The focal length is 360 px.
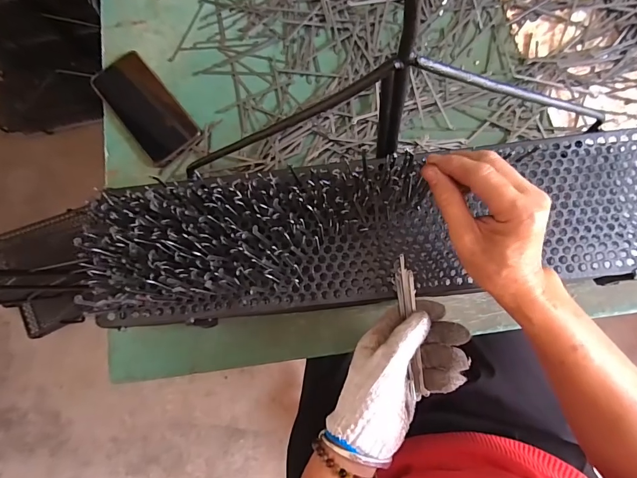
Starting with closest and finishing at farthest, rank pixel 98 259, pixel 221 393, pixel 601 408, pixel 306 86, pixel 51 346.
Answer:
pixel 601 408, pixel 98 259, pixel 306 86, pixel 221 393, pixel 51 346

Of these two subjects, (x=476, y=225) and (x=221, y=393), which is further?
(x=221, y=393)

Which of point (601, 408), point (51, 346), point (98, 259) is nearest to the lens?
point (601, 408)

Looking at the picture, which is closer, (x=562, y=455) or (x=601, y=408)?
(x=601, y=408)

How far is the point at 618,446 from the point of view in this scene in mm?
254

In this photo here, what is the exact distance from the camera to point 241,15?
0.528 meters

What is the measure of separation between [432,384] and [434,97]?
34.9 centimetres

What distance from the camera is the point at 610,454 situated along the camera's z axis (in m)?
0.262

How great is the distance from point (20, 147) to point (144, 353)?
46.67 inches

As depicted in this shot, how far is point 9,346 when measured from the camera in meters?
1.194

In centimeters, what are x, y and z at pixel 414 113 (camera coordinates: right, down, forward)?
(12.7, -16.3, 46.4)

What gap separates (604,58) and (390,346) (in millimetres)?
471

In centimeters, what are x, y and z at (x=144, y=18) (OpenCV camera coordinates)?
(-24.7, -31.7, 54.8)

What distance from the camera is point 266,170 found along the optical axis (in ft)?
1.547

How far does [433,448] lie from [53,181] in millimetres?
1392

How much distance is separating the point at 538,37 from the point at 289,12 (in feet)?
1.120

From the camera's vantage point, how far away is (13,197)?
124.0 centimetres

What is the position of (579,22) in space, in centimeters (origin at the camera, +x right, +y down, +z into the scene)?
(34.8, -28.7, 45.3)

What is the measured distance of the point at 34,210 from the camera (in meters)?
1.242

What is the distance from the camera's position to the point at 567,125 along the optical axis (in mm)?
436

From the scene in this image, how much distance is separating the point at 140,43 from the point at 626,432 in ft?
2.277

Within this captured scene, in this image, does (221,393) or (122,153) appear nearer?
(122,153)

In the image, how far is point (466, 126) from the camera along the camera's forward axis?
45.2 centimetres
